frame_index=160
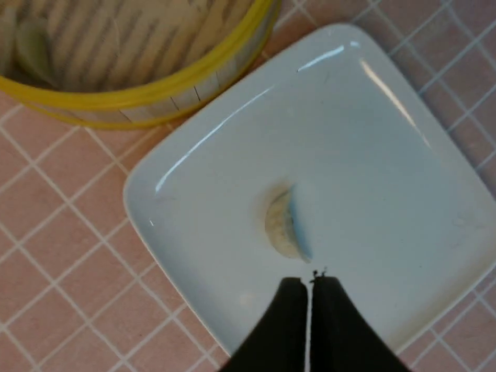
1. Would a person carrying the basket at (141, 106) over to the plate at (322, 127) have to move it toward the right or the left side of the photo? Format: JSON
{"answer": "right"}
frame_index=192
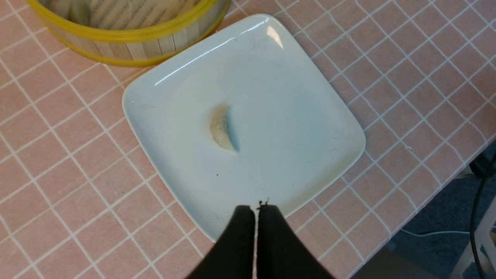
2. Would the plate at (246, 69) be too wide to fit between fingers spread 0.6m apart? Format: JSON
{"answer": false}
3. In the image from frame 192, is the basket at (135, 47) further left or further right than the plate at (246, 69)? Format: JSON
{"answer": "left"}
